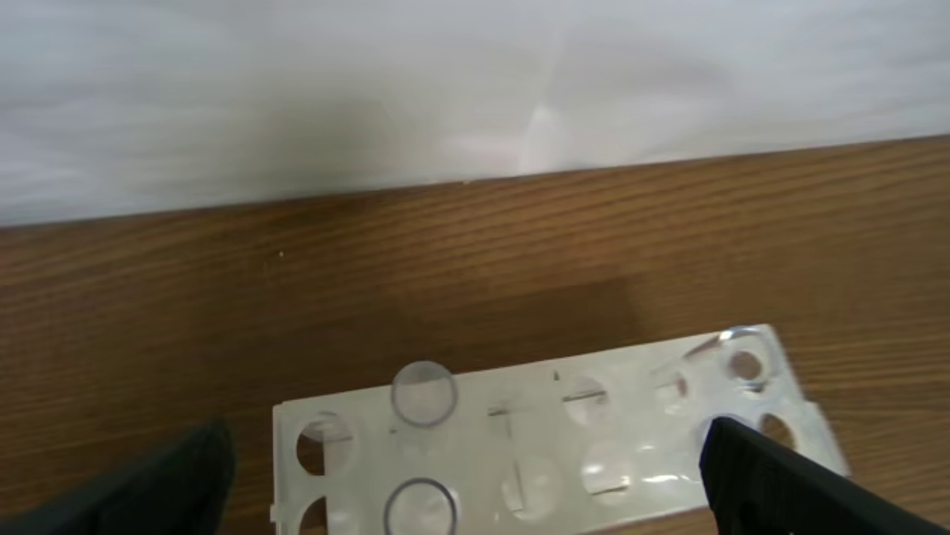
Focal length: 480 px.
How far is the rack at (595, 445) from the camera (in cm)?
16.3
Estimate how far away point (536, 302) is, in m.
0.27
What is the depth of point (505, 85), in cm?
24.7
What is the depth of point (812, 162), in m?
0.34
